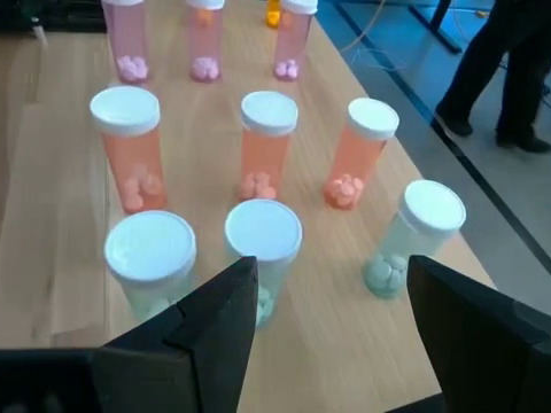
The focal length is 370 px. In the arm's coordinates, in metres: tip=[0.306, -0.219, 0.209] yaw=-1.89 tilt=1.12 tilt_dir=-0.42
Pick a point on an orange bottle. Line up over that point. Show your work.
Orange bottle: at (371, 126)
Going straight down, the gripper lands at: (293, 360)
Error right in the image ≈ 0.025 m
Error up in the image ≈ 0.090 m
Image right, in the arm's axes = (cos(yaw), sin(yaw)) = (cos(-1.89), sin(-1.89)) = (-0.314, -0.949)
Image up, in the arm's axes = (-sin(yaw), cos(yaw)) = (0.949, -0.314)
Move = error right * image right + error up * image up = 0.025 * (-0.314, -0.949) + 0.090 * (0.949, -0.314) = (0.078, -0.052) m
Target = tip + move = (0.306, -0.219) + (0.078, -0.052) = (0.384, -0.271) m
Length of the move = sqrt(0.078^2 + (-0.052)^2) = 0.094 m
Lined up to begin with (within 0.02 m)? 0.094 >= 0.02, so no
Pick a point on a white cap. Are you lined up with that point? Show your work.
White cap: at (124, 107)
Going straight down, the gripper lands at: (293, 360)
Error right in the image ≈ -0.084 m
Error up in the image ≈ 0.072 m
Image right, in the arm's axes = (cos(yaw), sin(yaw)) = (cos(-1.89), sin(-1.89)) = (-0.314, -0.949)
Image up, in the arm's axes = (-sin(yaw), cos(yaw)) = (0.949, -0.314)
Move = error right * image right + error up * image up = -0.084 * (-0.314, -0.949) + 0.072 * (0.949, -0.314) = (0.095, 0.057) m
Target = tip + move = (0.306, -0.219) + (0.095, 0.057) = (0.401, -0.162) m
Length of the move = sqrt(0.095^2 + 0.057^2) = 0.111 m
Lined up (within 0.02 m)? 0.111 >= 0.02, so no
